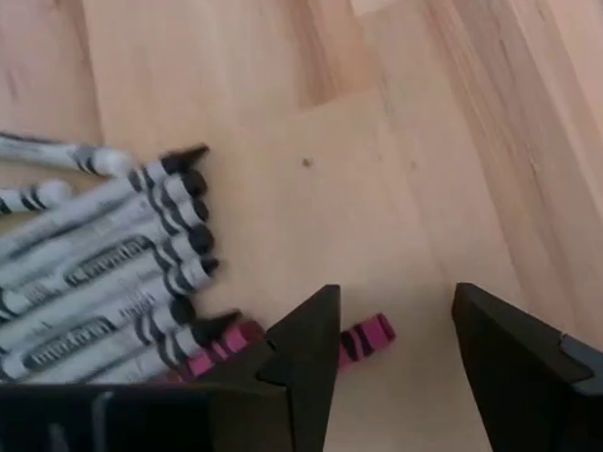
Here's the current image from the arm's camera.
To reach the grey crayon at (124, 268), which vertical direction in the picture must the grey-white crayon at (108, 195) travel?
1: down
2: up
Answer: 1
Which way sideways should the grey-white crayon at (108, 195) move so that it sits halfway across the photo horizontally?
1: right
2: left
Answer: 1
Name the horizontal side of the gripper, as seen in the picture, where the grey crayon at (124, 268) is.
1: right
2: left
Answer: 2
